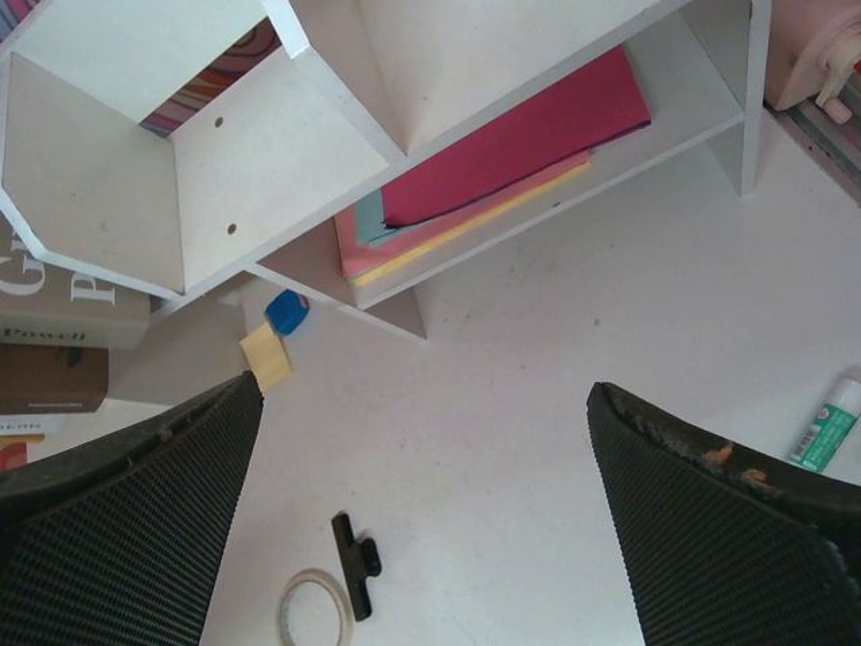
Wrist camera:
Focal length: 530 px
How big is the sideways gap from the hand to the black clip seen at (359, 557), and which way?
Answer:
left: 6.7 cm
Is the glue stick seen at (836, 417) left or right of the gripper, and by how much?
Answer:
right: 28.0 cm
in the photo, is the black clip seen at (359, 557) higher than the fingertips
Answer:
no
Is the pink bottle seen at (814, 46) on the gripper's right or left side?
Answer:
right
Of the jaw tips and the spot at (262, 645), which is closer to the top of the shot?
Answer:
the jaw tips
